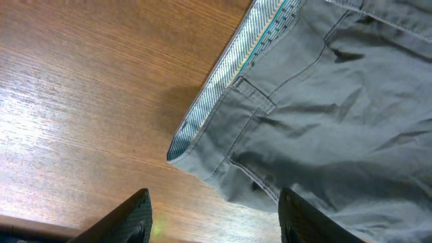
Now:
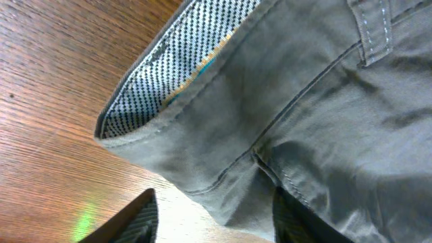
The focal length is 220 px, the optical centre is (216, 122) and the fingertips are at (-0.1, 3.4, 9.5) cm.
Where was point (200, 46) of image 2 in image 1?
[199, 119]
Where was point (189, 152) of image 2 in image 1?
[199, 161]
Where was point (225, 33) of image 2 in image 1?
[209, 113]
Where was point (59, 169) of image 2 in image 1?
[149, 182]
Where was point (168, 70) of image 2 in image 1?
[189, 131]
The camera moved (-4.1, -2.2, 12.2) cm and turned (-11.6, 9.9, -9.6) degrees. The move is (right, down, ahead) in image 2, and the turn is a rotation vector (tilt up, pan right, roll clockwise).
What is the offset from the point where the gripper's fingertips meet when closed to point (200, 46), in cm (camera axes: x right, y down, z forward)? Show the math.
Match in image 1: (199, 119)
Lens distortion: small
Without the rotation = (199, 119) rotated by (11.6, -9.9, 9.6) degrees = (164, 67)
Shift in x = 164 - 200 = -36 px
Pixels from centre = 164 - 216 = -52 px
Depth = (focal length * move right - pixels from centre * move ahead) / shift = (220 * (-4.1) - (-52) * 12.2) / (-36) = (-902 - (-634.4)) / (-36) = -267.6 / (-36) = 7.4 cm
Right of the camera = (x - centre x) * depth / focal length = (200 - 216) * 7.4 / 220 = -0.5 cm
Down from the camera = (y - centre y) * depth / focal length = (46 - 122) * 7.4 / 220 = -2.6 cm
Offset = (right, down, depth) - fingertips = (-0.5, -2.6, 7.4) - (-0.1, 3.4, 9.5) = (-0.4, -6.0, -2.1) cm
Between the fingers? no
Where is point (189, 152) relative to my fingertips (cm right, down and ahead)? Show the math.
Match in image 1: (199, 161)
Lens distortion: small
Without the rotation = (199, 161) rotated by (11.6, -9.9, 9.6) degrees = (158, 110)
Shift in y = 110 - 152 = -42 px
Pixels from centre = 110 - 122 = -12 px
Depth = (focal length * move down - pixels from centre * move ahead) / shift = (220 * (-2.2) - (-12) * 12.2) / (-42) = (-484 - (-146.4)) / (-42) = -337.6 / (-42) = 8.0 cm
Right of the camera = (x - centre x) * depth / focal length = (189 - 216) * 8.0 / 220 = -1.0 cm
Down from the camera = (y - centre y) * depth / focal length = (152 - 122) * 8.0 / 220 = 1.1 cm
Offset = (right, down, depth) - fingertips = (-1.0, 1.1, 8.0) - (-0.1, 3.4, 9.5) = (-0.9, -2.3, -1.5) cm
Between the fingers? no
